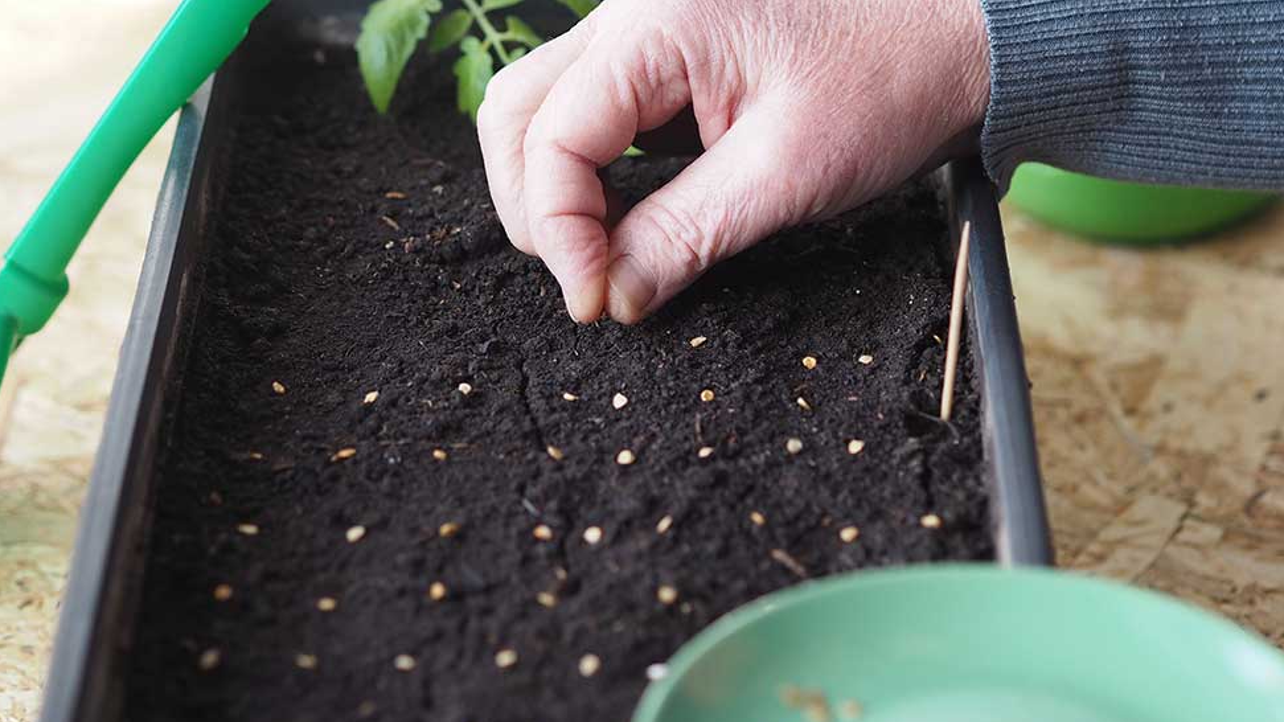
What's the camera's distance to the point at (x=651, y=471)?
Approximately 50.8 cm
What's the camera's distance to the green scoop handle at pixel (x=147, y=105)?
Approximately 55.3 cm
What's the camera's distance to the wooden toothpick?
Approximately 51.9 cm
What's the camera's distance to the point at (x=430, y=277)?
Approximately 57.1 cm
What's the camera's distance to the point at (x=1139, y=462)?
Approximately 65.0 cm
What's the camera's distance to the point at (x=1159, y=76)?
Approximately 55.4 cm
